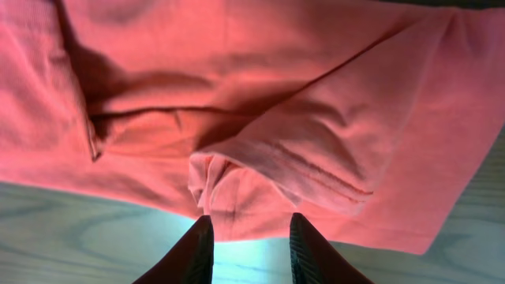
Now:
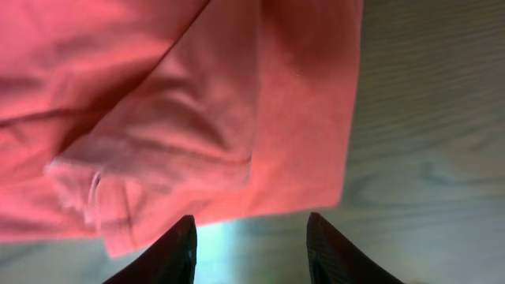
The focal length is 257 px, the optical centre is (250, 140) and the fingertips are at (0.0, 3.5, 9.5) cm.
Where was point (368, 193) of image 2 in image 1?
[454, 252]
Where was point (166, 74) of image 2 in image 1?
[314, 98]
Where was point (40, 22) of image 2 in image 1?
[227, 38]
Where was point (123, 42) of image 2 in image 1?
[288, 65]
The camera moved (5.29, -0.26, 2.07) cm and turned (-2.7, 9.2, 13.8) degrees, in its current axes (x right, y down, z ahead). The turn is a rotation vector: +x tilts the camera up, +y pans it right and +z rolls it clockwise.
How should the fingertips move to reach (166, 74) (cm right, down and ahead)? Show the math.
Match in image 1: (314, 98)
Lens distortion: small
Without the rotation = (314, 98) rotated by (2.7, -9.2, -13.8) degrees = (259, 78)
Shift in x = 259 - 166 = 93 px
Pixels from centre = 259 - 250 = 9 px
Depth = (focal length × move right - pixels from centre × move ahead) / shift = (257 × 5.29 - 9 × 2.07) / 93 = (1359.53 - 18.63) / 93 = 1340.9 / 93 = 14.4 cm
Right of the camera = (x - centre x) × depth / focal length = (166 - 250) × 14.4 / 257 = -4.7 cm
Down from the camera = (y - centre y) × depth / focal length = (74 - 140) × 14.4 / 257 = -3.7 cm
Offset = (right, down, depth) - fingertips = (-4.7, -3.7, 14.4) - (0.0, 3.5, 9.5) = (-4.7, -7.2, 4.9) cm
Between the fingers? no
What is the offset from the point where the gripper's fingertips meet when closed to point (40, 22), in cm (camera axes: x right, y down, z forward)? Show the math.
Match in image 1: (227, 38)
Lens distortion: small
Without the rotation = (227, 38) rotated by (2.7, -9.2, -13.8) degrees = (157, 34)
Shift in x = 157 - 40 = 117 px
Pixels from centre = 157 - 250 = -93 px
Depth = (focal length × move right - pixels from centre × move ahead) / shift = (257 × 5.29 - (-93) × 2.07) / 117 = (1359.53 - (-192.51)) / 117 = 1552.04 / 117 = 13.3 cm
Right of the camera = (x - centre x) × depth / focal length = (40 - 250) × 13.3 / 257 = -10.9 cm
Down from the camera = (y - centre y) × depth / focal length = (22 - 140) × 13.3 / 257 = -6.1 cm
Offset = (right, down, depth) - fingertips = (-10.9, -6.1, 13.3) - (0.0, 3.5, 9.5) = (-10.9, -9.6, 3.8) cm
Between the fingers? no
